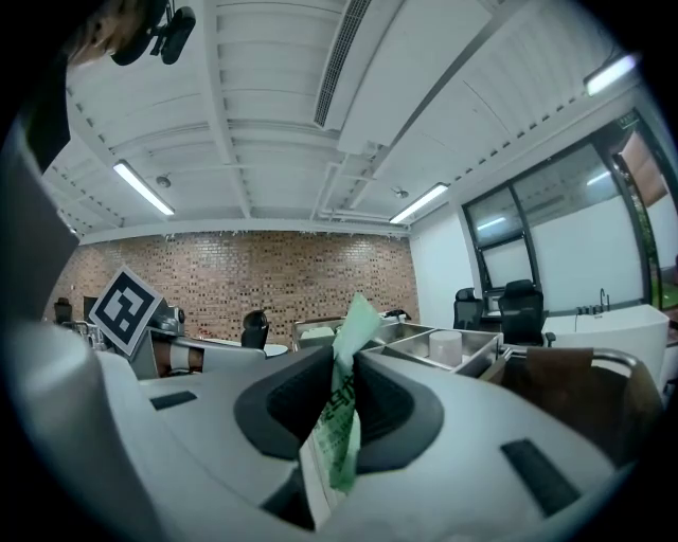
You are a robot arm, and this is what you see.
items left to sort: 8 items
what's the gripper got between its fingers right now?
it's holding a thin, crinkled pale green packet with dark printing on it.
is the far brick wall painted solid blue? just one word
no
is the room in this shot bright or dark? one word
bright
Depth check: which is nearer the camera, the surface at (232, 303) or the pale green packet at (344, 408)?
pale green packet at (344, 408)
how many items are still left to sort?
there are 8 items left to sort.
